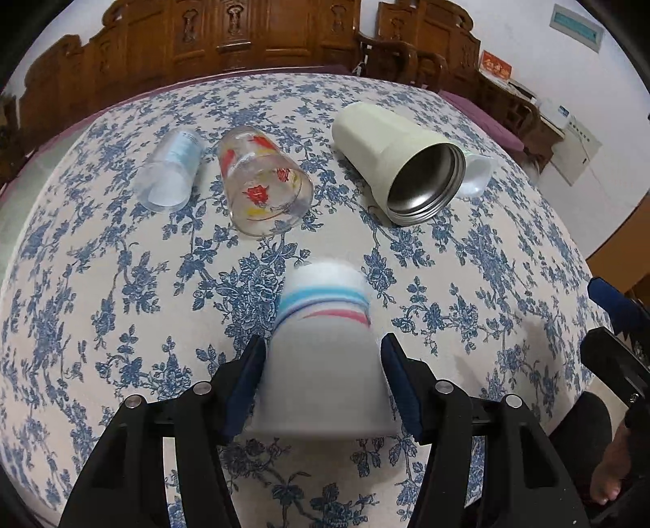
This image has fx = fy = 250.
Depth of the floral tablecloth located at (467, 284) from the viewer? 20.3 cm.
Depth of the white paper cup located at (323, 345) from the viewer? 9.2 cm.
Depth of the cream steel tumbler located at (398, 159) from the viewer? 16.5 cm.
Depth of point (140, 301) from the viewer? 15.7 cm.
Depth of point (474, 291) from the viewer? 20.1 cm.
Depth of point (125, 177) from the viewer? 22.7 cm.
